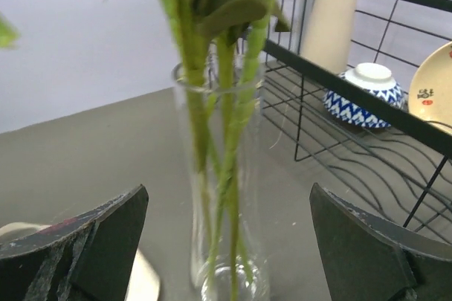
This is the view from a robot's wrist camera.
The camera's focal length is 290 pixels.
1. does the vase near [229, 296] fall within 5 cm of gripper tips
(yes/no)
No
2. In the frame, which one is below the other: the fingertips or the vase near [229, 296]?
The vase near [229, 296] appears below the fingertips in the frame.
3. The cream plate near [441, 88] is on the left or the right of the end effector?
For the cream plate near [441, 88], it's right.
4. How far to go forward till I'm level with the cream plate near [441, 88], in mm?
It's 239 mm.
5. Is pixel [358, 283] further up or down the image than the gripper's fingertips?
In the image, pixel [358, 283] appears further down.
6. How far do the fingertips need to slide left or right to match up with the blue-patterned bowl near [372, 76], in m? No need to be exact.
It comes to 0.19 m right.
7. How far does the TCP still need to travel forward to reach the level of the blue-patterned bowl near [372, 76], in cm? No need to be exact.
25 cm forward.
